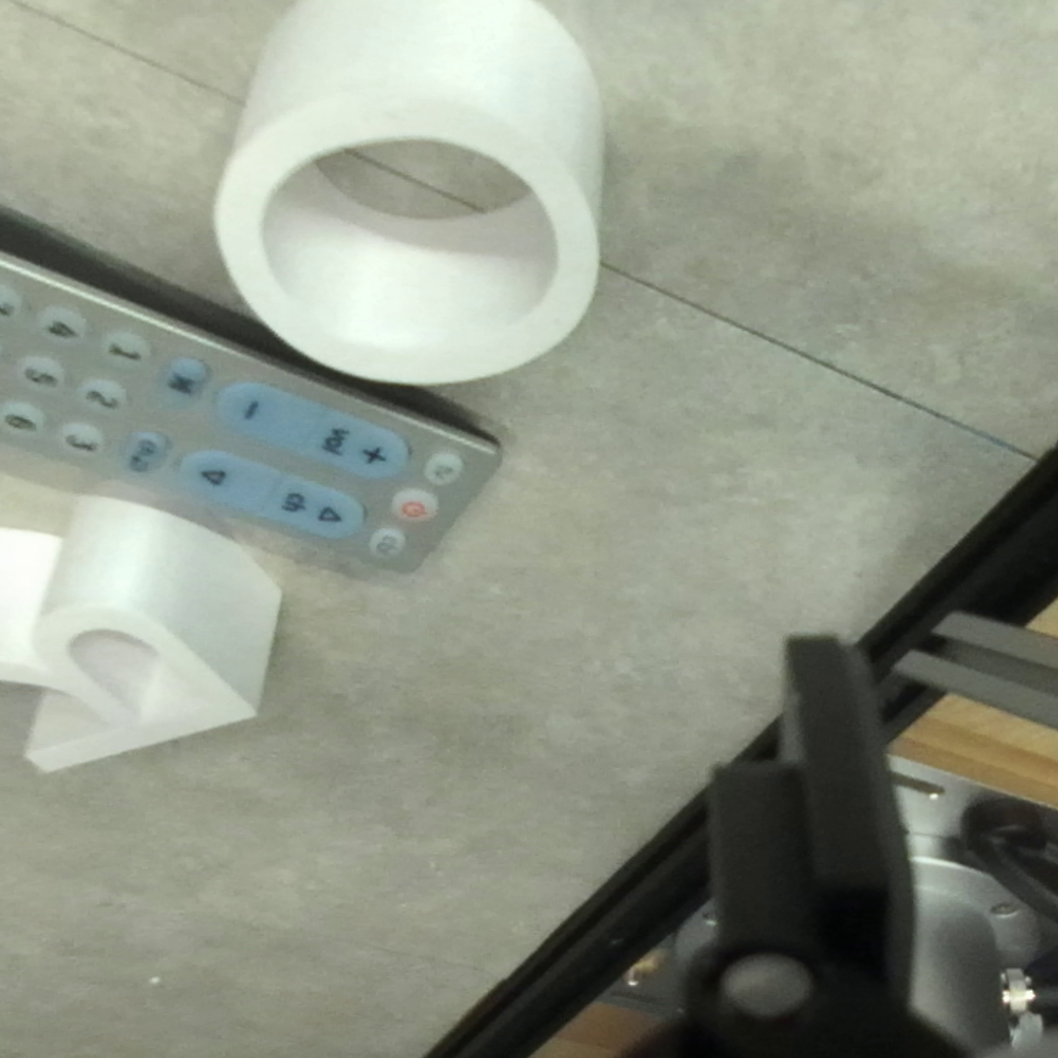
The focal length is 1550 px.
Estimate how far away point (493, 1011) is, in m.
0.58
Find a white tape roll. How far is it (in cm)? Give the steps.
Position in the image: (411, 55)
Opposite edges: (227, 166), (600, 181)
Apparent span = √((600 − 227)² + (181 − 166)²) = 373 px
Actual span ≈ 6.2 cm
Depth = focal length × actual span ÷ apparent span = 1550 × 6.2 ÷ 373 = 25.8 cm
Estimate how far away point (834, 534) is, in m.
0.39
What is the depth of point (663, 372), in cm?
34.7
